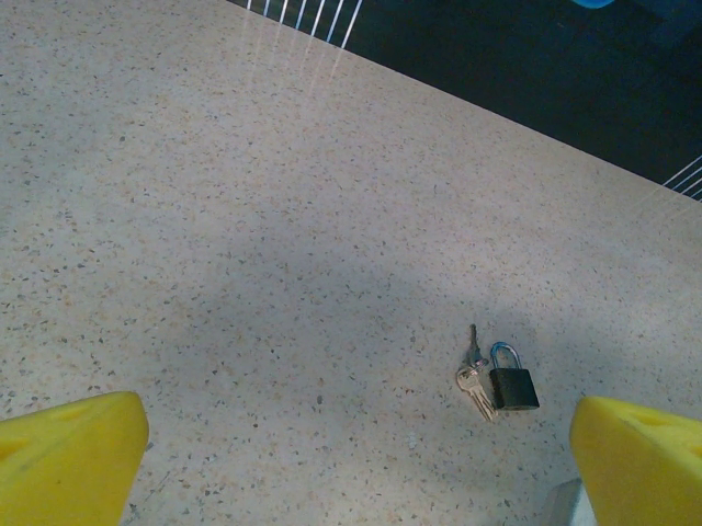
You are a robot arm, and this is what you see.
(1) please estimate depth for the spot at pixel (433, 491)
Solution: Around 0.255 metres.
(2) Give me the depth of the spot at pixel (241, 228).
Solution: Around 0.307 metres.
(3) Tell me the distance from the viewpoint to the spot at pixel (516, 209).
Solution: Around 0.445 metres.
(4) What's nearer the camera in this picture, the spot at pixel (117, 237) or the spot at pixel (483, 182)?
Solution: The spot at pixel (117, 237).
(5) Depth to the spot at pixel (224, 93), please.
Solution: Around 0.377 metres.
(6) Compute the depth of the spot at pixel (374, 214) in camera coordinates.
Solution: Around 0.364 metres.
